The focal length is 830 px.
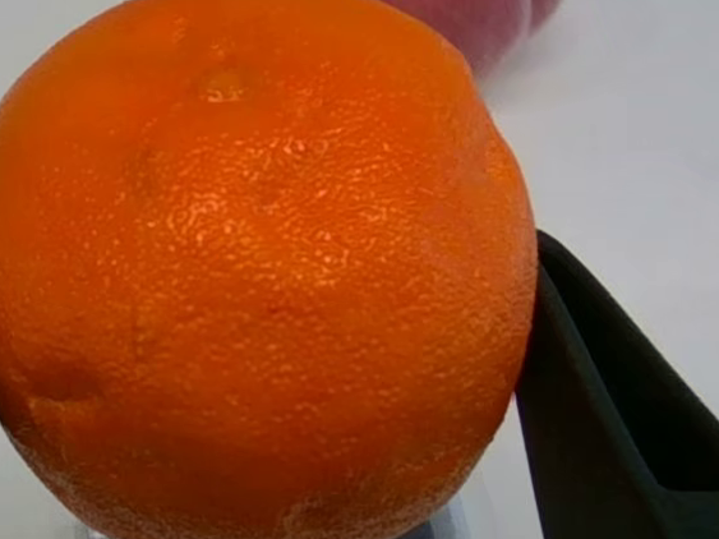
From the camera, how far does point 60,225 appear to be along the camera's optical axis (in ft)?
0.262

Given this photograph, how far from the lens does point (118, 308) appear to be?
77mm

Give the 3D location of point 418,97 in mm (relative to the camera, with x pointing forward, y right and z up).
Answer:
(90, 6, 18)

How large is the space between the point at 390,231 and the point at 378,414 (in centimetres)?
1.8

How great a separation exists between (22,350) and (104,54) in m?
0.035

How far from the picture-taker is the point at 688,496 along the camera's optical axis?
84 mm

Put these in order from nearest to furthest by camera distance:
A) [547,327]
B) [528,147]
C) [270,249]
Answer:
[270,249], [547,327], [528,147]

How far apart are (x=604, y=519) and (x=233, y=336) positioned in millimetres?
44

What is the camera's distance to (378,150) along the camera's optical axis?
0.084m

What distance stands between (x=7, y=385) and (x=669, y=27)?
0.325m

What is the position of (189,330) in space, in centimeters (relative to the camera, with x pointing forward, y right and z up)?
(7.7, -1.6, -0.6)

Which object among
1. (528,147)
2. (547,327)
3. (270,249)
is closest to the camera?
(270,249)

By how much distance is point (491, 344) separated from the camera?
3.63 inches

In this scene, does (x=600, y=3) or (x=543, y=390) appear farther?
(x=600, y=3)

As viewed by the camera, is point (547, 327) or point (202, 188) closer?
point (202, 188)

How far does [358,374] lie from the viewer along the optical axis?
0.081 meters

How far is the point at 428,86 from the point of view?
9.3cm

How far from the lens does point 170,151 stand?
8.0cm

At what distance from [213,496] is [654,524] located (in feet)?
0.136

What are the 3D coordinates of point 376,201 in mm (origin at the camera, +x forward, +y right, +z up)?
(82, 1, 7)

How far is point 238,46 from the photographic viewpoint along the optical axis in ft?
0.290

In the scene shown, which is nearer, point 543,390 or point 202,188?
point 202,188
